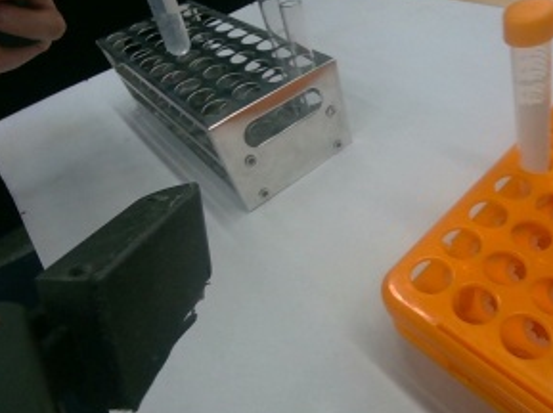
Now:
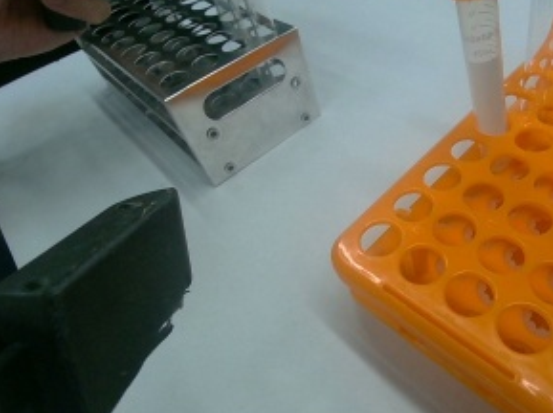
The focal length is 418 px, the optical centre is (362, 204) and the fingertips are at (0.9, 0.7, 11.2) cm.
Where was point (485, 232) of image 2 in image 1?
[536, 272]
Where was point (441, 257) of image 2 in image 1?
[493, 296]
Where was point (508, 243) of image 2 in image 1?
out of view
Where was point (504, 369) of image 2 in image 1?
out of view
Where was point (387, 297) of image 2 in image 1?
[442, 336]
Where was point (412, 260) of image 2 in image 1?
[459, 297]
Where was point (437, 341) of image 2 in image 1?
[494, 383]
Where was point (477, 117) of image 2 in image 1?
[521, 155]
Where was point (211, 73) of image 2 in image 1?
[253, 103]
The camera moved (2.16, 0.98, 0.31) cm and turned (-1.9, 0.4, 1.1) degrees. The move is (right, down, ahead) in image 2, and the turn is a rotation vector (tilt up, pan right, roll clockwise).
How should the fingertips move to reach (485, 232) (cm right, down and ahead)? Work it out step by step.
In image 1: (536, 272)
Lens distortion: small
Without the rotation = (536, 272) rotated by (1.9, -0.4, -1.1) degrees = (533, 254)
Parallax in x = 533 − 485 = 48 px
Pixels from centre = 533 − 362 = 171 px
Depth = (focal length × move right − pixels from centre × move ahead) ÷ parallax = (418 × 2.16 − 171 × 0.31) ÷ 48 = (902.88 − 53.01) ÷ 48 = 849.87 ÷ 48 = 17.7 cm
Right of the camera = (x − centre x) × depth ÷ focal length = (485 − 362) × 17.7 ÷ 418 = 5.2 cm
Down from the camera = (y − centre y) × depth ÷ focal length = (232 − 204) × 17.7 ÷ 418 = 1.2 cm
From the fingertips = (right, down, depth) − fingertips = (5.2, 1.2, 17.7) − (0.9, 0.7, 11.2) = (4.3, 0.5, 6.5) cm
Would the fingertips close on that exact spot? no
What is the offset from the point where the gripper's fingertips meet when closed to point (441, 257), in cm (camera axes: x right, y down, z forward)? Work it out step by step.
In image 1: (493, 296)
Lens distortion: small
Without the rotation = (493, 296) rotated by (1.9, -0.4, -1.1) degrees = (491, 279)
Parallax in x = 491 − 441 = 50 px
Pixels from centre = 491 − 362 = 129 px
Depth = (focal length × move right − pixels from centre × move ahead) ÷ parallax = (418 × 2.16 − 129 × 0.31) ÷ 50 = (902.88 − 39.99) ÷ 50 = 862.89 ÷ 50 = 17.3 cm
Right of the camera = (x − centre x) × depth ÷ focal length = (441 − 362) × 17.3 ÷ 418 = 3.3 cm
Down from the camera = (y − centre y) × depth ÷ focal length = (257 − 204) × 17.3 ÷ 418 = 2.2 cm
From the fingertips = (right, down, depth) − fingertips = (3.3, 2.2, 17.3) − (0.9, 0.7, 11.2) = (2.4, 1.5, 6.1) cm
Would the fingertips close on that exact spot? no
